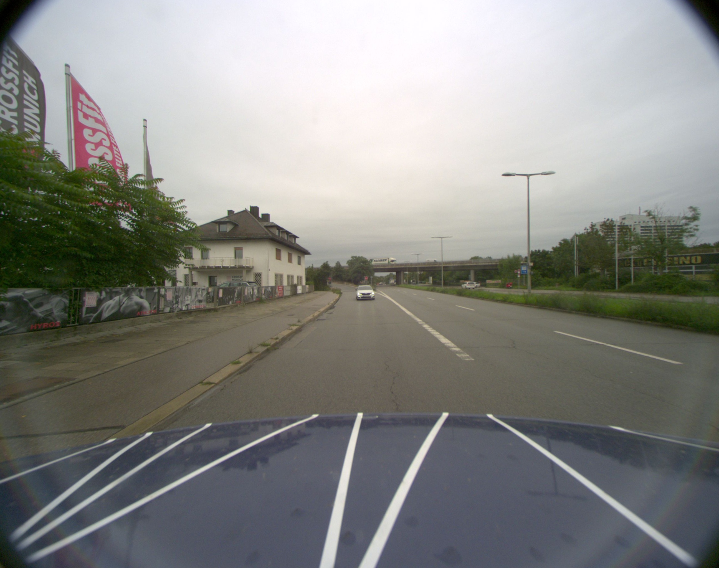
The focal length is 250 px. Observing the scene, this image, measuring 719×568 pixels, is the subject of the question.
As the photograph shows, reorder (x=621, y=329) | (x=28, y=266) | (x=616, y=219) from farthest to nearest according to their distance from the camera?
(x=616, y=219) > (x=621, y=329) > (x=28, y=266)

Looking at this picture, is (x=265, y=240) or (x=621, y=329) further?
(x=265, y=240)

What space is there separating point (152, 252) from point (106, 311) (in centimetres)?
225

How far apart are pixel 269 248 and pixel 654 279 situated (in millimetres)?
38701

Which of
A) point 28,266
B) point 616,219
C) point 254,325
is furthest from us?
point 616,219

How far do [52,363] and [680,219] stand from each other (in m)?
40.7

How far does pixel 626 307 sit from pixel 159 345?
14.5 metres

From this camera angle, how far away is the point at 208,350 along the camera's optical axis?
6.28 m

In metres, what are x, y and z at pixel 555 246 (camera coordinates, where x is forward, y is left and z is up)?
(49.82, -38.46, 7.83)

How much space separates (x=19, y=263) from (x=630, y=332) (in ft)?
48.5

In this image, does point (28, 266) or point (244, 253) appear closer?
point (28, 266)

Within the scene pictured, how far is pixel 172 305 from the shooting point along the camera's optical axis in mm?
9581

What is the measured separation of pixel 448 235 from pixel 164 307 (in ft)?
122

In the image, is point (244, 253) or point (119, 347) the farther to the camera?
point (244, 253)

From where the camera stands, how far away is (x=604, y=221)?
30.8 m

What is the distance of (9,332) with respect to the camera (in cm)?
528

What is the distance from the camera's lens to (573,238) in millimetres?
41069

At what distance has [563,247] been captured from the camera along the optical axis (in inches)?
1693

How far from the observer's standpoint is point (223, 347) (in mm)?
6499

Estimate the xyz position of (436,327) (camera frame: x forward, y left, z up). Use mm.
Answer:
(8624, -2582, -1382)

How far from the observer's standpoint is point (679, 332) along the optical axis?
6727 mm

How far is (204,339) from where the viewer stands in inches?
287

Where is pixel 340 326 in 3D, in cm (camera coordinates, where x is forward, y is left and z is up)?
(1030, 82, -162)
